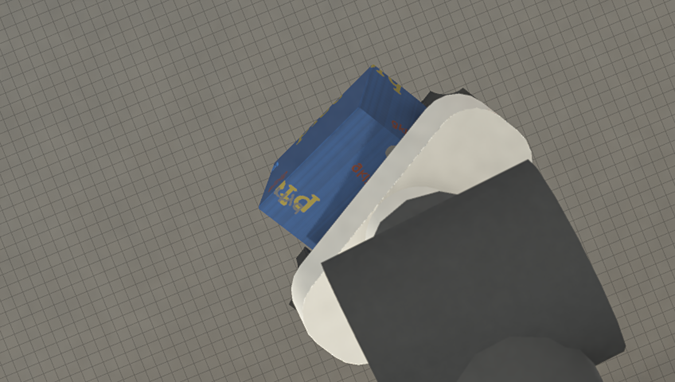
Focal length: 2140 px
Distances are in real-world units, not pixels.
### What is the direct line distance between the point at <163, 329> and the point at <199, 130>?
20.0 cm.

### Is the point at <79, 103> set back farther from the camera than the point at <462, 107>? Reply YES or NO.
YES.

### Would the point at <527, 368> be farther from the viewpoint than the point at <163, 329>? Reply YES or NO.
NO.

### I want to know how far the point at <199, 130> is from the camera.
211.0 cm.

